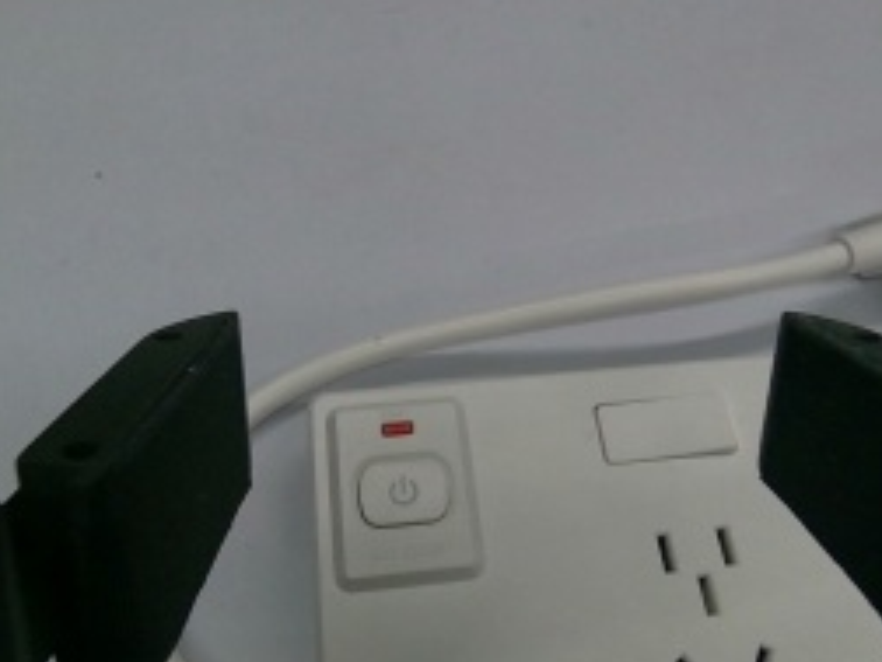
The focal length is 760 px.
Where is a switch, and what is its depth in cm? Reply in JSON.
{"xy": [407, 495], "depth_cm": 15.5}
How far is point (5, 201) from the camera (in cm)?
21.5
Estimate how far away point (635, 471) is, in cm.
16.2
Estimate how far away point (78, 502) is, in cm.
6.7
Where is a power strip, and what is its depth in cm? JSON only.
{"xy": [768, 600], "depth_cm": 15.1}
